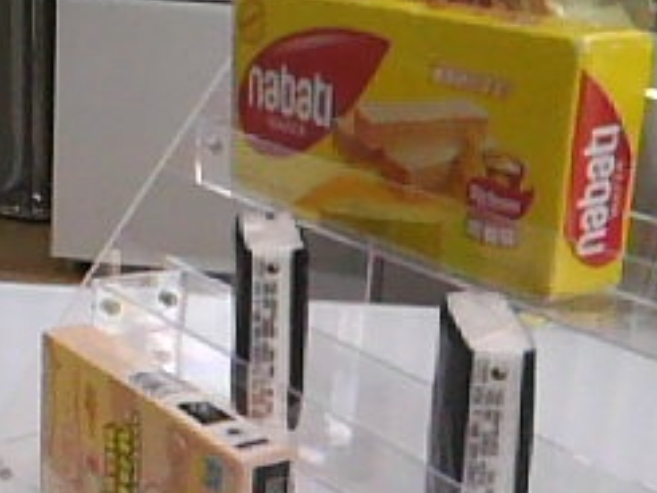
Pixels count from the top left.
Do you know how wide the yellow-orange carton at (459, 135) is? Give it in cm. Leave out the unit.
9
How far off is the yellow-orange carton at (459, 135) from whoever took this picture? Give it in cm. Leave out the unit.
48
